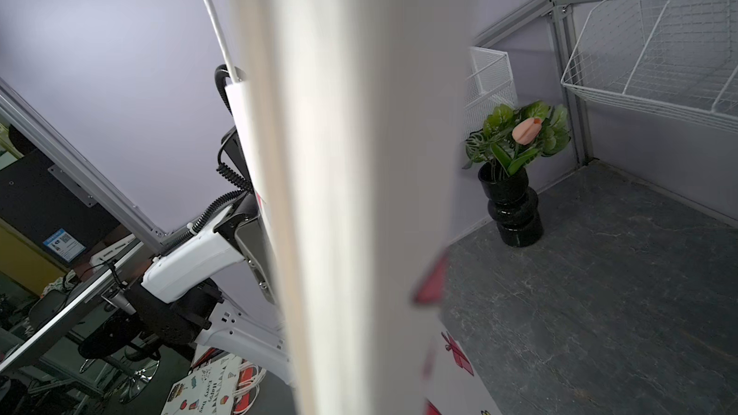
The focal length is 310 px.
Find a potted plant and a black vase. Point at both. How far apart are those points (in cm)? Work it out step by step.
Potted plant: at (525, 132), depth ≈ 51.7 cm
Black vase: at (513, 202), depth ≈ 65.2 cm
Difference across the image ≈ 11.0 cm
Depth difference = 65.2 − 51.7 = 13.5 cm
Straight-line distance = √(difference across the image² + depth difference²) = √(11.0² + 13.5²) = 17.4 cm
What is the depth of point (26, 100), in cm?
60.1
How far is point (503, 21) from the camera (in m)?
0.646
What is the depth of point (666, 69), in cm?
50.1
